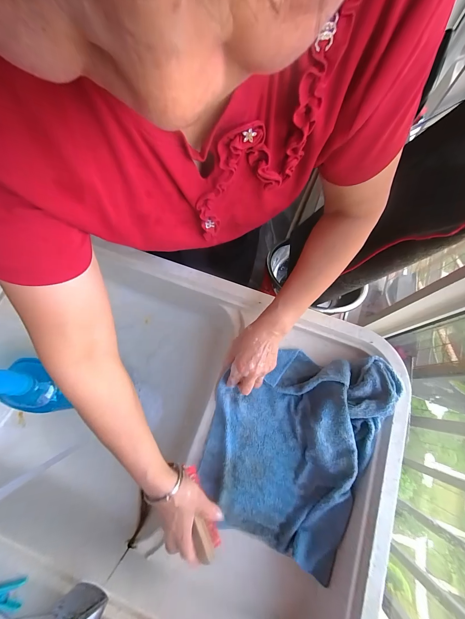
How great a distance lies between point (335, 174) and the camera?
27.1 cm

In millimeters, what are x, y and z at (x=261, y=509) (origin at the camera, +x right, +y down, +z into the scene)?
(51, 353, 433)

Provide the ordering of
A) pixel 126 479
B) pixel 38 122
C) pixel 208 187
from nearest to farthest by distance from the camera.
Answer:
pixel 38 122 < pixel 208 187 < pixel 126 479

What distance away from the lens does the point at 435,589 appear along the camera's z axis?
0.495 metres

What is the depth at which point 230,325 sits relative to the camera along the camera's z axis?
603 millimetres

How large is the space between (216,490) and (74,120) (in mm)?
524

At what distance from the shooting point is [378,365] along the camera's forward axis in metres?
0.419

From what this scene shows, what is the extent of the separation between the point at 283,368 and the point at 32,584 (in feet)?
1.568

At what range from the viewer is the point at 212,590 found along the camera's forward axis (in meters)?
0.437

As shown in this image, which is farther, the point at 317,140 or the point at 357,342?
the point at 357,342

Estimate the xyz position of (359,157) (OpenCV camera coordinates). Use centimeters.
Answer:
(12.9, -15.6, 25.2)

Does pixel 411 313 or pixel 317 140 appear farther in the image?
pixel 411 313

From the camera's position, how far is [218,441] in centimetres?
45.0

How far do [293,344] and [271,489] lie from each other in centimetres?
26.0

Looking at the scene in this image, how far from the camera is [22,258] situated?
20.0 centimetres

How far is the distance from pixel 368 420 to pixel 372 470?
7.5cm

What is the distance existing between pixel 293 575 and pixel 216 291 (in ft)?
1.750

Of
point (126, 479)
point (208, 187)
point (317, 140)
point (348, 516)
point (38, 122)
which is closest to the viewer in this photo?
point (38, 122)

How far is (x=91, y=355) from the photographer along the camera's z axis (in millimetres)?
282

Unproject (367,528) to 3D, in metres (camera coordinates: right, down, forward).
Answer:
(0.202, 0.328, 0.368)

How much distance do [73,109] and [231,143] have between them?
12.4 centimetres

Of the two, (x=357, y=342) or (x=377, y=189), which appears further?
(x=357, y=342)

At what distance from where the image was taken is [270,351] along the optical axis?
403 millimetres
